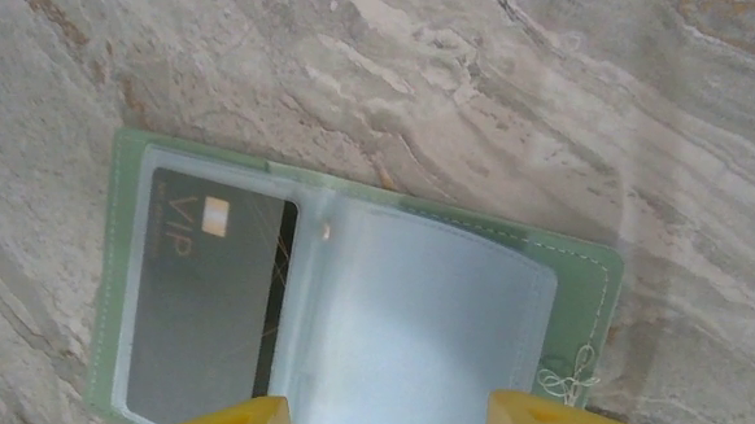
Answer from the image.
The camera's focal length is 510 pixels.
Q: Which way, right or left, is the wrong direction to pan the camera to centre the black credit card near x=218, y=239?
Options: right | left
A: right
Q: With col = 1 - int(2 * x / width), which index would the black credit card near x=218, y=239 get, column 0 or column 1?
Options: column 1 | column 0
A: column 1
